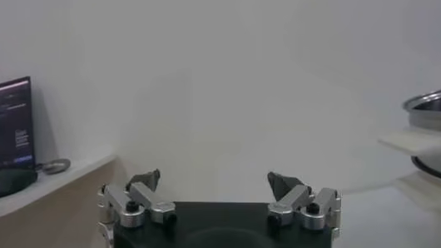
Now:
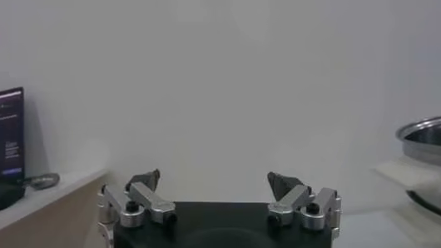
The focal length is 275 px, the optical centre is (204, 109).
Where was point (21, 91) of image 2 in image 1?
[28, 81]
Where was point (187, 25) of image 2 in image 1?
[190, 8]
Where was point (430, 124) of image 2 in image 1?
[437, 96]
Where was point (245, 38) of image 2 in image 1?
[249, 20]
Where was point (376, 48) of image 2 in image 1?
[381, 25]
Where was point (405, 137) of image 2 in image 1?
[411, 108]
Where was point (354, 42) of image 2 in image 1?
[358, 19]
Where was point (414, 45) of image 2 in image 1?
[420, 20]
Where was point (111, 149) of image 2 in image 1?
[119, 135]
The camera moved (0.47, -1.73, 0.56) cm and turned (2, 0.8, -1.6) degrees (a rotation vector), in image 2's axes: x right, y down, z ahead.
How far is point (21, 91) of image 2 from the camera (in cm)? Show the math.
Match in image 1: (28, 81)
Lens distortion: small
Without the rotation = (28, 81) rotated by (-2, -0.8, 1.6) degrees = (24, 85)
Parallax in y = 85 - 91 = -6 px, too small to triangulate
Estimated depth ≈ 73.4 cm
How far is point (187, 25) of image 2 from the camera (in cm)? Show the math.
Match in image 1: (190, 8)
Lens distortion: small
Without the rotation = (190, 8) rotated by (-2, -0.8, 1.6) degrees = (189, 18)
Parallax in y = 18 - 25 = -7 px, too small to triangulate
Estimated depth ≈ 67.9 cm
